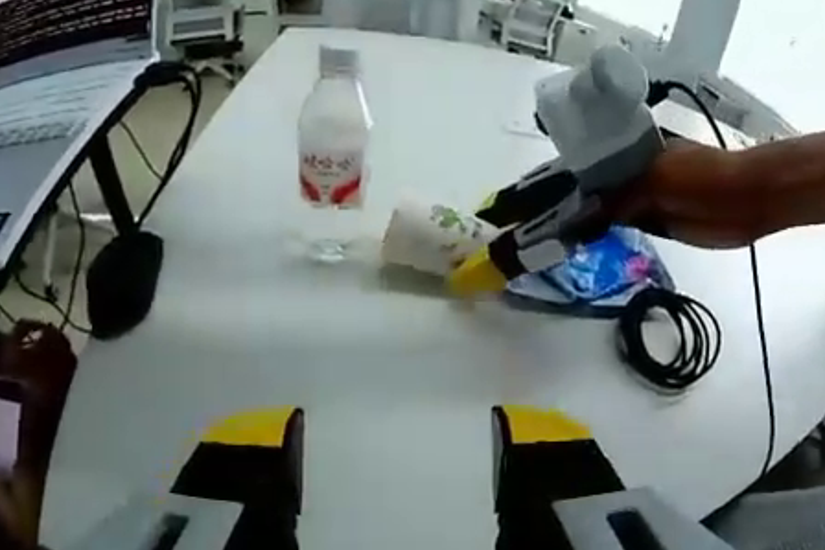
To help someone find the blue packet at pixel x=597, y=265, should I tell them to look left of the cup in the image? no
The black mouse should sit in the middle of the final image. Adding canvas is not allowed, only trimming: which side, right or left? right
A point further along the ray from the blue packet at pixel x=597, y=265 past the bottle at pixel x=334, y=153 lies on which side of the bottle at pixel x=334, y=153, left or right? left
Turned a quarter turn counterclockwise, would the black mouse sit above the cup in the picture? no
